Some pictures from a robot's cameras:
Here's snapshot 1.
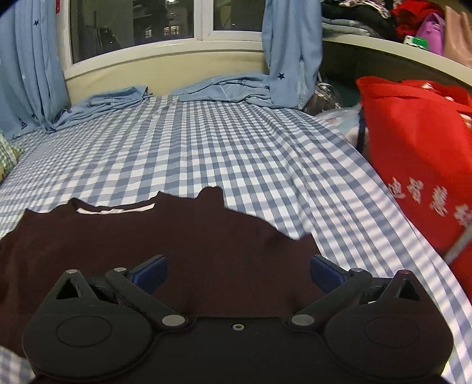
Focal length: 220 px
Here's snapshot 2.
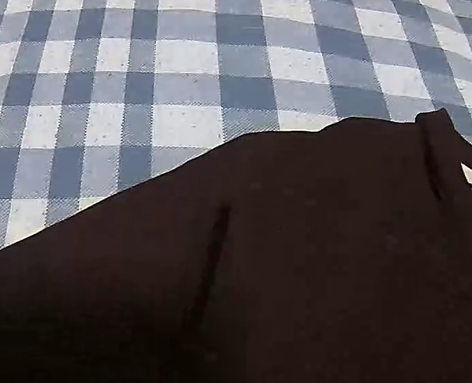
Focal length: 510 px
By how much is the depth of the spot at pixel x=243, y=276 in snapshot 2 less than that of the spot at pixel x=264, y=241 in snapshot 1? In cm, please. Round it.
13 centimeters
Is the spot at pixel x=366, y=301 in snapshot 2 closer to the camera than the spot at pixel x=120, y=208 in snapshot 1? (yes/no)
yes
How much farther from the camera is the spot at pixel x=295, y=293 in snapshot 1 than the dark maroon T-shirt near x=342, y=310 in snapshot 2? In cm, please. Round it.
6 centimeters
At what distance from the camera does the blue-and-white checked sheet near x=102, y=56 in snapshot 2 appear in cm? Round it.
approx. 26 centimeters
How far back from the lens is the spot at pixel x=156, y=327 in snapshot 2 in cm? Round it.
approx. 17 centimeters
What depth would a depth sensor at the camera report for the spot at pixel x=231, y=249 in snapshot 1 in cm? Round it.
approx. 31 centimeters
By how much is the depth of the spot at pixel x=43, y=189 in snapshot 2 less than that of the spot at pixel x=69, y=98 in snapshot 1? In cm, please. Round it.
65 centimeters
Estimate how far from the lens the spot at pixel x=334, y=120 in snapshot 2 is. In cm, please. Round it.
approx. 26 centimeters
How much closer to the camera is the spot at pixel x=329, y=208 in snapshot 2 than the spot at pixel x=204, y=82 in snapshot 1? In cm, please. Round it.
79 centimeters
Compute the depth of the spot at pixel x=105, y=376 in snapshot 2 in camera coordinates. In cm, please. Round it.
approx. 16 centimeters
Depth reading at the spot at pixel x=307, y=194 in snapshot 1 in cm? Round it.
approx. 40 centimeters
